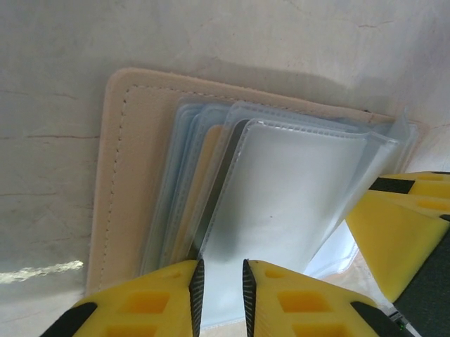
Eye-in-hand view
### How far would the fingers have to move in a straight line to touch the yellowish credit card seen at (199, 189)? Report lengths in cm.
Roughly 3.2 cm.

